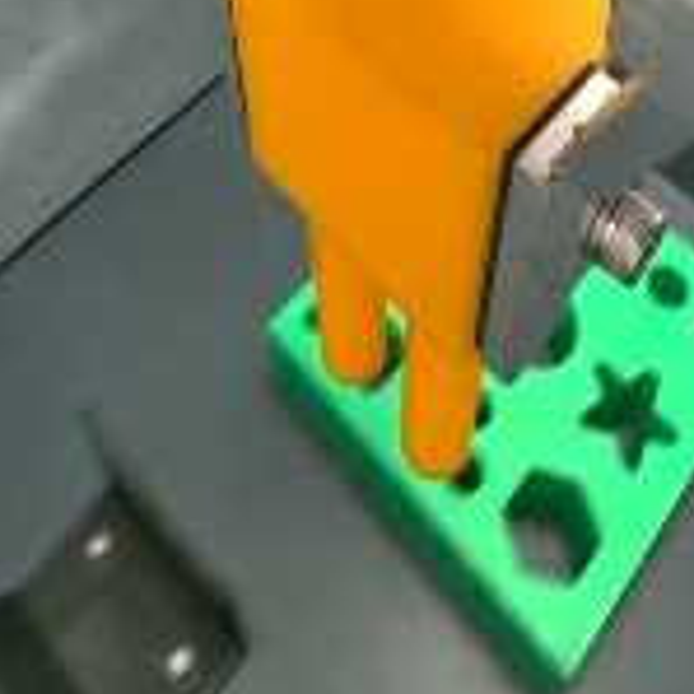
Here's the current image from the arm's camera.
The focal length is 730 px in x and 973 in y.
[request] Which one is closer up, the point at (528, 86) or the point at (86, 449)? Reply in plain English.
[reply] The point at (528, 86) is nearer.
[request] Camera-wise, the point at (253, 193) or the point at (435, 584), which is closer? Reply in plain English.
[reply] Looks like the point at (435, 584).
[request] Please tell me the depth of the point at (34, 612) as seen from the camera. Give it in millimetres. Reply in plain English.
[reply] Estimated at 423mm.
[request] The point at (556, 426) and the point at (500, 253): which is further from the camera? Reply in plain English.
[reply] Probably the point at (556, 426).
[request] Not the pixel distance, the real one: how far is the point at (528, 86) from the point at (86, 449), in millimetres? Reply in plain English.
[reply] About 416mm.
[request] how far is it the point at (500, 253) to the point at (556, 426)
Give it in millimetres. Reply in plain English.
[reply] About 318mm, straight-line.
